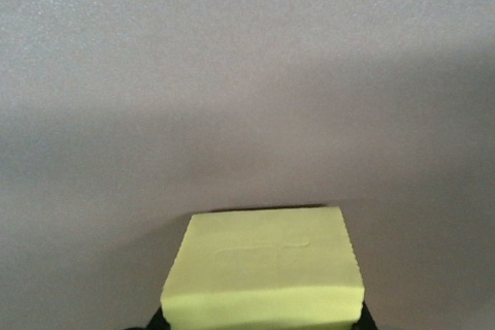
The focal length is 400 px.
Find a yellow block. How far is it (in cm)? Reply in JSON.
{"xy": [263, 292], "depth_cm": 12.5}
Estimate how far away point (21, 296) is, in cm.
18.4
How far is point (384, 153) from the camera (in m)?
0.179
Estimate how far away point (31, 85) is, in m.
0.158
